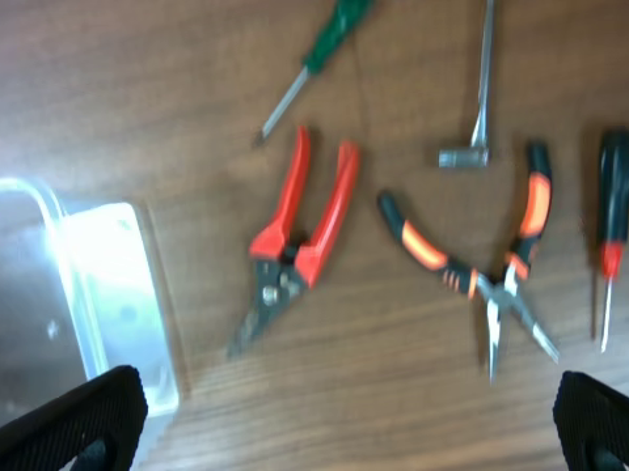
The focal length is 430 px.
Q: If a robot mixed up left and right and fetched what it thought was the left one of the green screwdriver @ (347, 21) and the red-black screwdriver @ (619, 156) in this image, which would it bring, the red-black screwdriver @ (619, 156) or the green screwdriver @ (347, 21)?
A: the red-black screwdriver
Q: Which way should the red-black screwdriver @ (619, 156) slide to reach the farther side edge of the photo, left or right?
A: left
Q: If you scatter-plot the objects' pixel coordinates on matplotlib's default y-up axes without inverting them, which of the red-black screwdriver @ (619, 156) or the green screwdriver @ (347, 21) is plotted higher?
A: the red-black screwdriver
